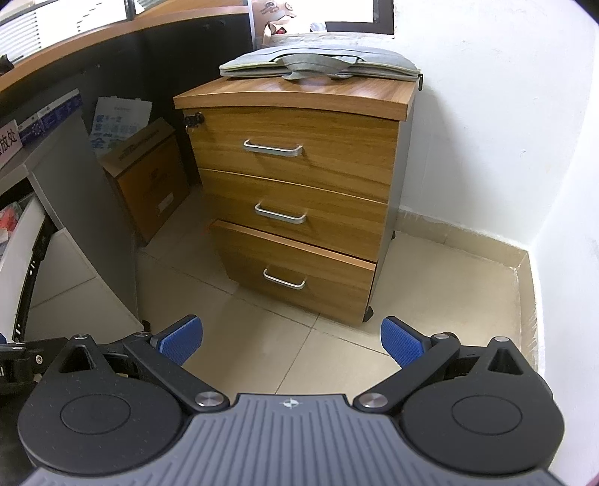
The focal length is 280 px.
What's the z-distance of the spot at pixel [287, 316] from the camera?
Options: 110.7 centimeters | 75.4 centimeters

75.4 centimeters

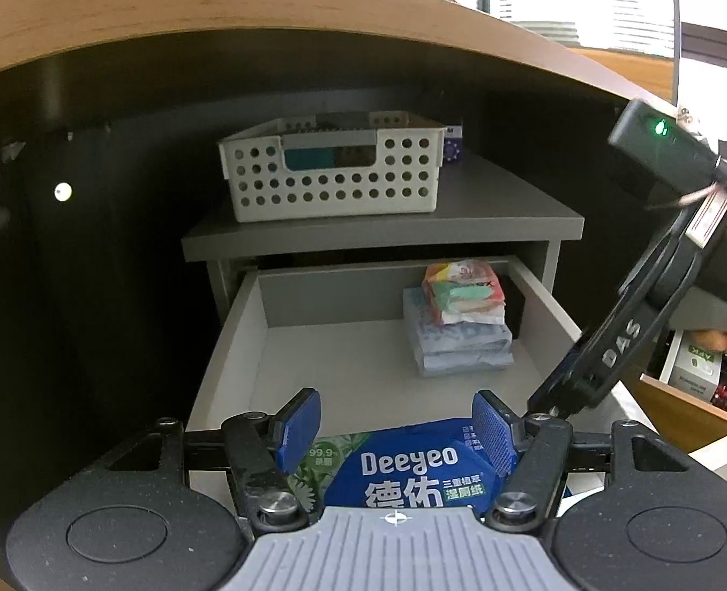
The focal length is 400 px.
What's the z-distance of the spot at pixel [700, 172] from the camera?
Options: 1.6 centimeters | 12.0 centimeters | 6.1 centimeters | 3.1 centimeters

12.0 centimeters

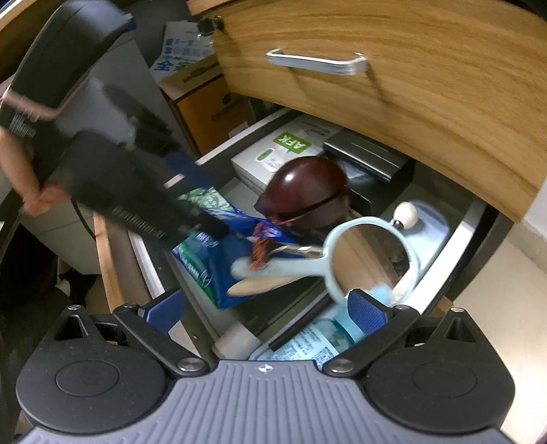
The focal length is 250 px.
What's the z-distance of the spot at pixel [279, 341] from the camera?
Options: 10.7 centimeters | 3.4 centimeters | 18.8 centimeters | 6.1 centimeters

18.8 centimeters

